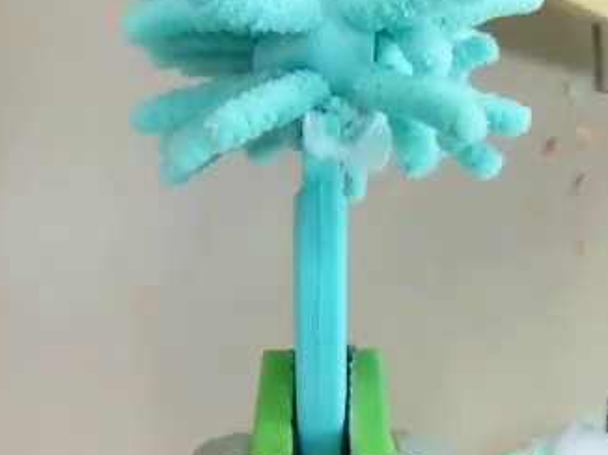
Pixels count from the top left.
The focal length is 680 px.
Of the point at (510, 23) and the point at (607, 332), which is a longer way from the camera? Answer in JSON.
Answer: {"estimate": "point at (607, 332)"}
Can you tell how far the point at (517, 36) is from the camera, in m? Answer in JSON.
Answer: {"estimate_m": 0.619}
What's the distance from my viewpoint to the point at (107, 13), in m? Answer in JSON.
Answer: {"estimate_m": 0.364}
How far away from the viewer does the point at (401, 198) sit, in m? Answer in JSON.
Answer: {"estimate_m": 0.523}
